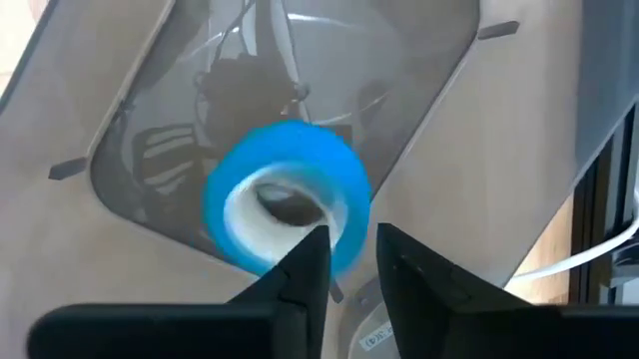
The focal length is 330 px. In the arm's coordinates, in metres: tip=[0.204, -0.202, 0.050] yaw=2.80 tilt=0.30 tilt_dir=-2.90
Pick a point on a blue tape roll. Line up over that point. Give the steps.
Blue tape roll: at (285, 200)
Where the gripper would land: (323, 208)
Gap right in the image ≈ -0.016 m
Gap up in the image ≈ 0.002 m
Image right, in the arm's axes = (cos(yaw), sin(yaw)) = (cos(2.80), sin(2.80)) = (-0.942, 0.335)
Image up, in the arm's axes = (-sin(yaw), cos(yaw)) = (-0.335, -0.942)
Move = gap right × image right + gap up × image up = -0.016 × (-0.942, 0.335) + 0.002 × (-0.335, -0.942) = (0.014, -0.007) m
New position = tip + move = (0.204, -0.202) + (0.014, -0.007) = (0.218, -0.209) m
Distance to move = √(0.014² + (-0.007)²) = 0.016 m
Lined up to begin with (within 0.02 m)? 0.016 < 0.02, so yes
